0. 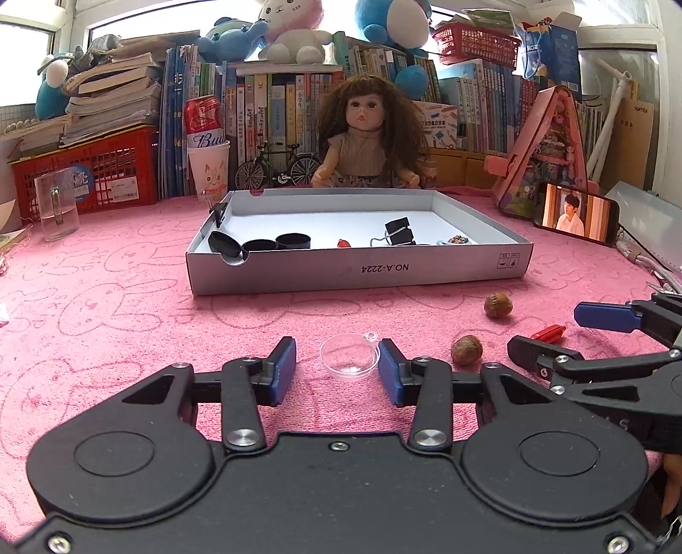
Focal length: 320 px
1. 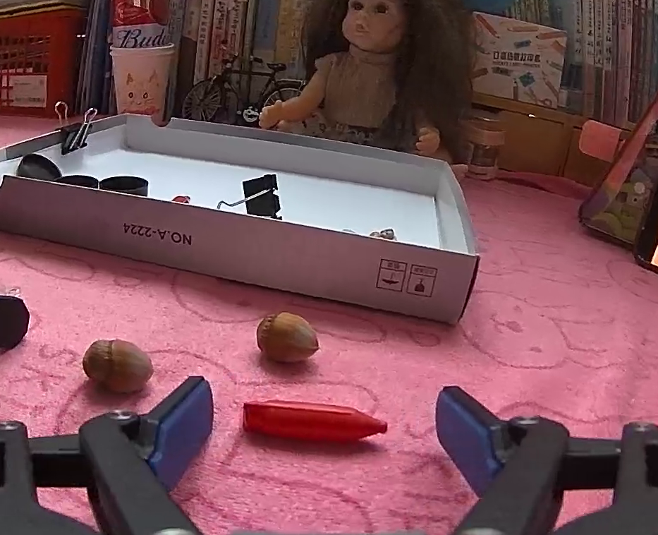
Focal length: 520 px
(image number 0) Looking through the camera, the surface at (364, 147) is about 511 mm away.
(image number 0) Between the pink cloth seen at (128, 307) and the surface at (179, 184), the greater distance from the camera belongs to the surface at (179, 184).
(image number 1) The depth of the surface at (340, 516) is 135 mm.
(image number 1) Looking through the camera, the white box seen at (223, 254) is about 246 mm away.
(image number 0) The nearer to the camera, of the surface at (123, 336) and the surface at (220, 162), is the surface at (123, 336).
